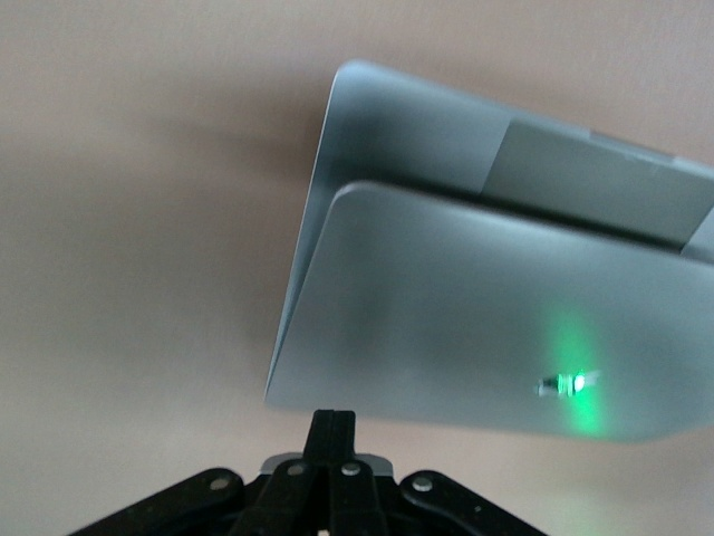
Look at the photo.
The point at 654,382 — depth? 31.0 cm
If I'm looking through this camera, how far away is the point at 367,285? 24.1 cm
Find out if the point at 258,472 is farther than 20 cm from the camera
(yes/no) Yes
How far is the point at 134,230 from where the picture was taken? 21.5 cm
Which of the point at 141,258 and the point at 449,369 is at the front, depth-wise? The point at 141,258
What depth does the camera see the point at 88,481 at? 30.8 cm
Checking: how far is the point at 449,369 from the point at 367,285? 8.8 cm
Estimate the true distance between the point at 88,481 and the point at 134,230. 21.1 cm
